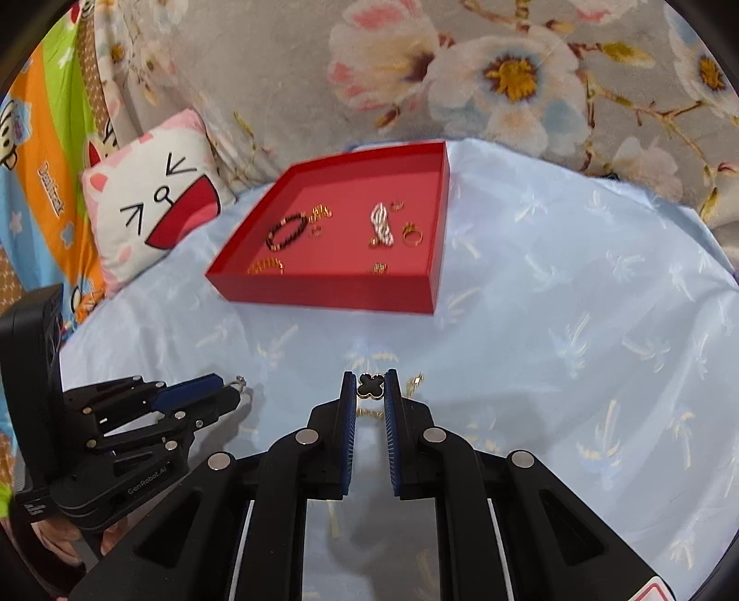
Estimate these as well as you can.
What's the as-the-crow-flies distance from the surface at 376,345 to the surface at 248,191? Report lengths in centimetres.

roughly 53.0 centimetres

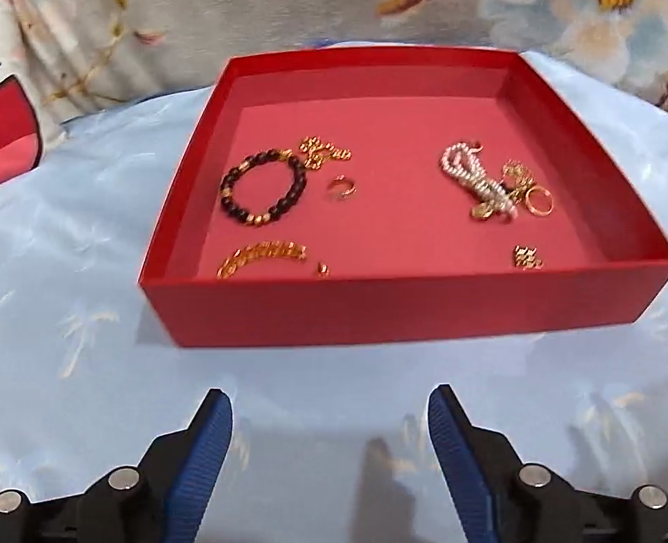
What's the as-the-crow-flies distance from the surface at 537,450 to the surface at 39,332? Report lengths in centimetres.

roughly 25.3 centimetres

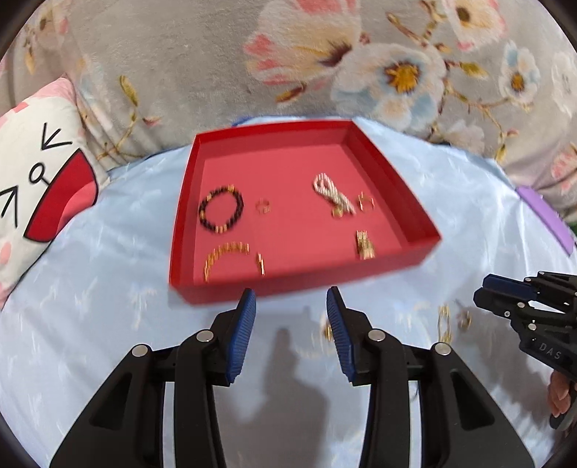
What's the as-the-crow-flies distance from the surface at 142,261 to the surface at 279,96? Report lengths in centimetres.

roughly 32.1 centimetres

